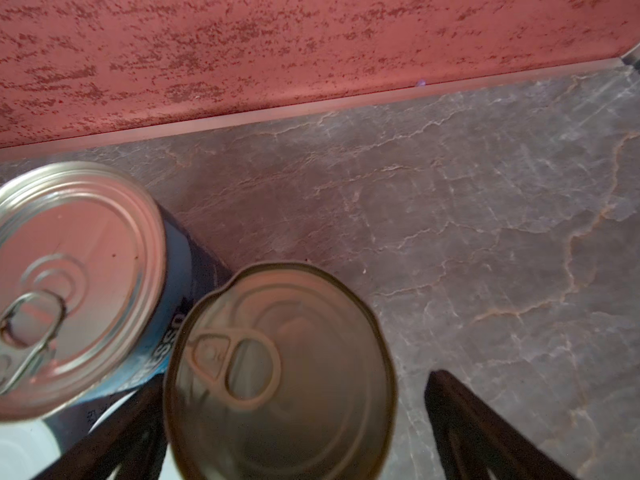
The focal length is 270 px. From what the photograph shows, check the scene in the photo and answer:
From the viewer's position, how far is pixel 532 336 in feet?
0.663

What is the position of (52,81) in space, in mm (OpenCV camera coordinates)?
(-222, -122, 202)

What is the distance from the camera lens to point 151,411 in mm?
81

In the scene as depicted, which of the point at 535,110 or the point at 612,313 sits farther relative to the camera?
the point at 535,110

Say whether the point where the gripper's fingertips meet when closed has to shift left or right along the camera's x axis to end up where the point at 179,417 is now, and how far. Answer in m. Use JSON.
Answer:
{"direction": "left", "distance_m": 0.036}

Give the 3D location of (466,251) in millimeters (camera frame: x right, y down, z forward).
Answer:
(111, 8, 217)

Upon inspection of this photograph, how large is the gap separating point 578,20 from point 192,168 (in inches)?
14.62

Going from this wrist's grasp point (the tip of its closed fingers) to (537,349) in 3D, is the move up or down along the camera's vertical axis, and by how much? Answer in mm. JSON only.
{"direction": "down", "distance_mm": 21}

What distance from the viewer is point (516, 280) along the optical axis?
21.3 cm

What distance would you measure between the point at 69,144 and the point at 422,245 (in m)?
0.326

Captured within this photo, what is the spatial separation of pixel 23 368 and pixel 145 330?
40 millimetres

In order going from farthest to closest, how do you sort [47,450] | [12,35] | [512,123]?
1. [512,123]
2. [12,35]
3. [47,450]

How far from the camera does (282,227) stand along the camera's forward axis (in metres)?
0.215

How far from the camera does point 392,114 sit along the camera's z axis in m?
0.253

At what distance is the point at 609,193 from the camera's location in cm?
23.9

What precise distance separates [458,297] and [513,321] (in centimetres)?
3.9

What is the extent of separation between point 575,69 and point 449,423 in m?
0.344

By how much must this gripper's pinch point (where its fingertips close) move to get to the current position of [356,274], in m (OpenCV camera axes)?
(0.034, -0.025, 0.112)

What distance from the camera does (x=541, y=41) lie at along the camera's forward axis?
0.274 meters

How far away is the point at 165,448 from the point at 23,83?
0.287 metres

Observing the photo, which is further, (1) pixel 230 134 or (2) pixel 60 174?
(1) pixel 230 134

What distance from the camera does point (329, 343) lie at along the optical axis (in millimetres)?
91

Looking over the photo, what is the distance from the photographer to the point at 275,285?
9.4 centimetres

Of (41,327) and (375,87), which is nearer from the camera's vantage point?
(41,327)

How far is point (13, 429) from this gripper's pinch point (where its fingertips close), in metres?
0.139

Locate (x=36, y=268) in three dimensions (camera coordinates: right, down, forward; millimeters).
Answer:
(-104, 10, 90)

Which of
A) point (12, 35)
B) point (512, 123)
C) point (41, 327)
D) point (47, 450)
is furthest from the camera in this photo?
point (512, 123)
